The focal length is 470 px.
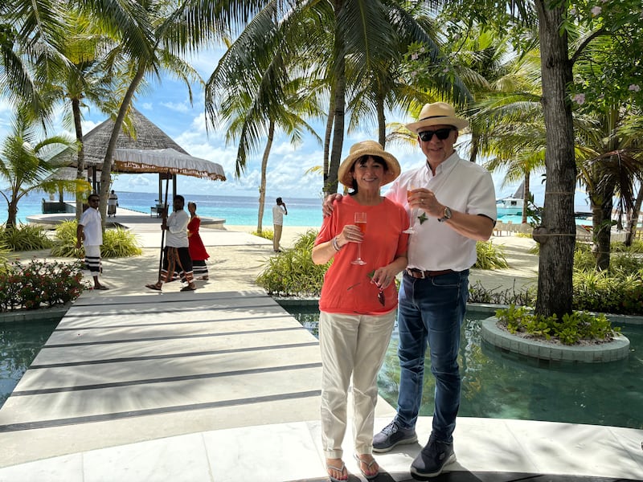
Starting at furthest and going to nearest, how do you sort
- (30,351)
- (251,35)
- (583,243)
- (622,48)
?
(583,243) → (251,35) → (30,351) → (622,48)

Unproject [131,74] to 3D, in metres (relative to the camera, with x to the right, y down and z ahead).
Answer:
(-5.66, -4.97, 13.90)

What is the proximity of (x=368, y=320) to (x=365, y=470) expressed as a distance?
80 centimetres

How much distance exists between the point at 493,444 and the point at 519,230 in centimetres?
2358

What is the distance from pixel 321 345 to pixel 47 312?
5.49m

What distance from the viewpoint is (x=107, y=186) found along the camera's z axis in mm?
12656

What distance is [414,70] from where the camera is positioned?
159 inches

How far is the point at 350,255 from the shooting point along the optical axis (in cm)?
236

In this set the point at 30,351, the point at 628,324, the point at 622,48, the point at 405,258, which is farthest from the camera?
the point at 628,324

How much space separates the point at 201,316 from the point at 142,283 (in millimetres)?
3120

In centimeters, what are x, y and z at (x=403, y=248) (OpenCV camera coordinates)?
(44, 4, 248)

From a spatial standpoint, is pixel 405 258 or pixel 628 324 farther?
pixel 628 324

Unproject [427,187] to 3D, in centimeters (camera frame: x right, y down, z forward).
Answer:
(58, -29, 252)

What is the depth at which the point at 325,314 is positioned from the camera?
7.84 feet

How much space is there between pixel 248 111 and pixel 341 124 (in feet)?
6.39

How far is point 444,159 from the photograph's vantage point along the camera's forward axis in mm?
2475

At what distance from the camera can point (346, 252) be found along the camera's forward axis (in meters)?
2.37

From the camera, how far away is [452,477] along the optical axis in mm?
2463

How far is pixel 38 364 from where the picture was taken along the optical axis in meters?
4.32

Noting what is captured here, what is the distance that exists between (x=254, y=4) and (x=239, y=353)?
6718mm

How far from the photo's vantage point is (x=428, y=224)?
7.96ft

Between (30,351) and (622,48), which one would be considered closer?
(622,48)

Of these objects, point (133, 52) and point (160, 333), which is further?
point (133, 52)
